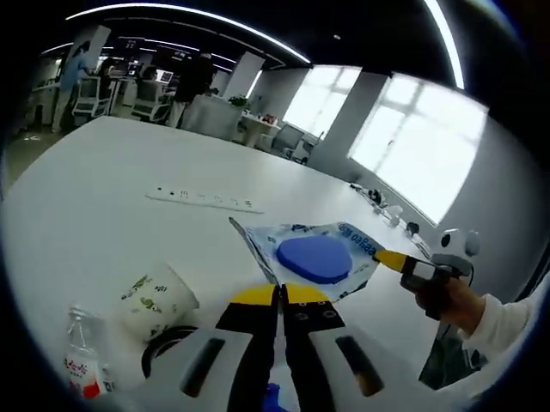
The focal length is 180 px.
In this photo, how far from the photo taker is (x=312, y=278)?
0.552 ft

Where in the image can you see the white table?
(103,198)

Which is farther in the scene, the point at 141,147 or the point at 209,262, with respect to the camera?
the point at 141,147

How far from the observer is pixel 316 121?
3.436m

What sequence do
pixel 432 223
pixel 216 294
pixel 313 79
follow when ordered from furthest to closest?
pixel 313 79
pixel 432 223
pixel 216 294

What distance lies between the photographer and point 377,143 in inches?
91.31

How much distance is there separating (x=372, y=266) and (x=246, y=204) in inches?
13.23

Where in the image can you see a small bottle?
[83,365]

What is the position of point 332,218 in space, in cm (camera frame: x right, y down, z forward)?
(18.8, 5.3, 64.2)

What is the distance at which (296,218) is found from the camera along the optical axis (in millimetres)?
523

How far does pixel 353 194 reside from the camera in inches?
47.86

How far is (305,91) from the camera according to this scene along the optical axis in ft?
12.639

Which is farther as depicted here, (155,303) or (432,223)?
(432,223)

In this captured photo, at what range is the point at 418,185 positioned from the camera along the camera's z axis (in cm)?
178.5

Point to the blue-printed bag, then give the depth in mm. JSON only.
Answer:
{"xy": [314, 256], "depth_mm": 193}

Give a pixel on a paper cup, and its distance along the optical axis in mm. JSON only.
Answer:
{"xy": [156, 299], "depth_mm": 123}

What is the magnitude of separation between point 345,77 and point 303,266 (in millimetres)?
4014

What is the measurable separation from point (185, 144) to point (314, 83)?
420.1 centimetres

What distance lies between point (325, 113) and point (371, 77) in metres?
1.250

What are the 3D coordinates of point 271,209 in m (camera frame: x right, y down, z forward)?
(-0.026, 0.014, 0.499)

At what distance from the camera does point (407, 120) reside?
1.913 metres
